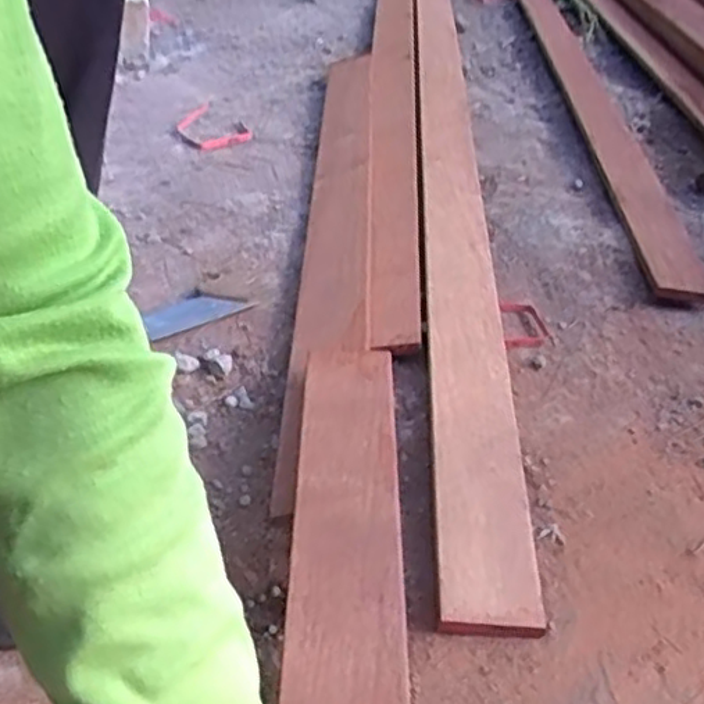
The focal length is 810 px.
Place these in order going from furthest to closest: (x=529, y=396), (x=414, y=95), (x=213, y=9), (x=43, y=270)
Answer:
(x=213, y=9) > (x=414, y=95) > (x=529, y=396) > (x=43, y=270)

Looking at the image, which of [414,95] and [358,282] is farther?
[414,95]

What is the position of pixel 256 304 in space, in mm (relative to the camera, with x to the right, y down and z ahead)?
(-87, -43, 747)

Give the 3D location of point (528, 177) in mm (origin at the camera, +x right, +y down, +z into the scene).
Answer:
(218, -216, 1000)

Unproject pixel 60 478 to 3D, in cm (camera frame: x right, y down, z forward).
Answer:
(-9.6, 4.2, 26.9)

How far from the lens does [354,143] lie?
996 mm

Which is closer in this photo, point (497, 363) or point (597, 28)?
point (497, 363)

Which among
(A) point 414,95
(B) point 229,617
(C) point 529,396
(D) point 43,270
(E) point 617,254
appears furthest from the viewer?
(A) point 414,95

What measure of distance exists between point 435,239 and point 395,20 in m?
0.841

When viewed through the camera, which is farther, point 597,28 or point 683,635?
point 597,28

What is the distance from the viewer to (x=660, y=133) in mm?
1166

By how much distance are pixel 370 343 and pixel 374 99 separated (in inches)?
22.16

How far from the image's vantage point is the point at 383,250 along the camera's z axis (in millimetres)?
801

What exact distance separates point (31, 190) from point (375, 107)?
896mm

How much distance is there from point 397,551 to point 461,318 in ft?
0.934

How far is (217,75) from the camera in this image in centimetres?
127.1

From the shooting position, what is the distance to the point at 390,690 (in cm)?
39.0

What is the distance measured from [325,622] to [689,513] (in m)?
0.287

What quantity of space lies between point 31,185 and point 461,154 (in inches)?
32.16

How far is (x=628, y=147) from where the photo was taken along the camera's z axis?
41.35 inches

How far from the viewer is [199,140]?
1043mm

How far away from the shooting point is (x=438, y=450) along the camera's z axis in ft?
1.914

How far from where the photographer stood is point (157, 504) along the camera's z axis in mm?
279
